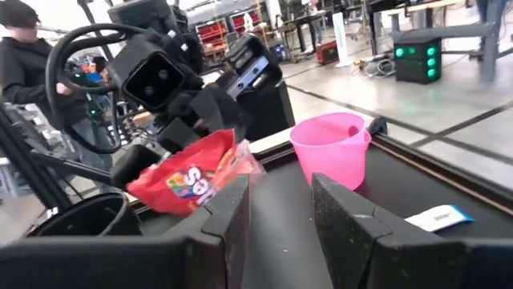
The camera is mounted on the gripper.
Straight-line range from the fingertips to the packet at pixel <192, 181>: 60 millimetres.
